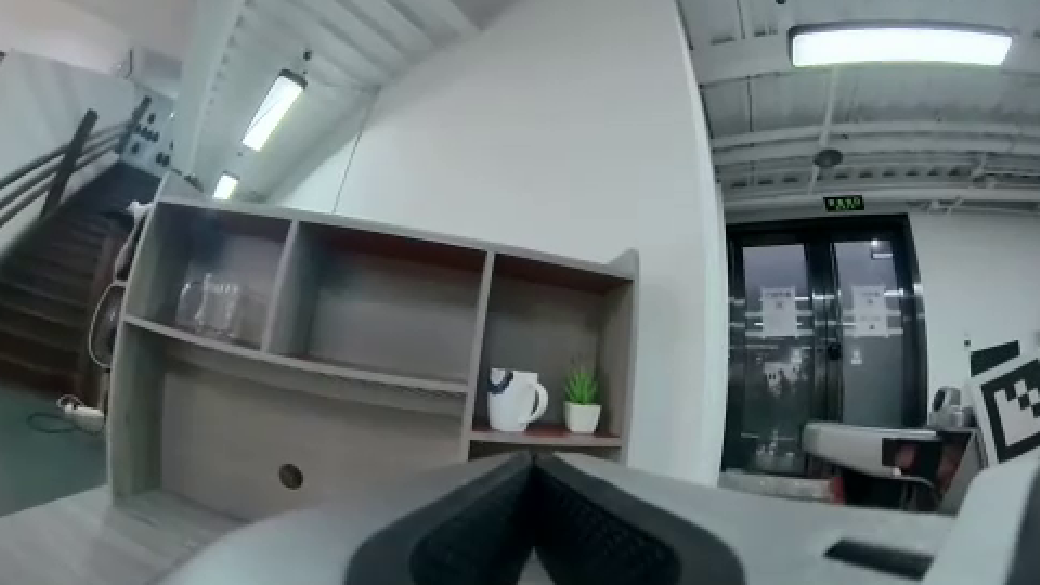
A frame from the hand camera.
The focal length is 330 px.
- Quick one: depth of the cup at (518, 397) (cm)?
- ~47.4 centimetres
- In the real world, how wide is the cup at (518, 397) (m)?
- ~0.088 metres
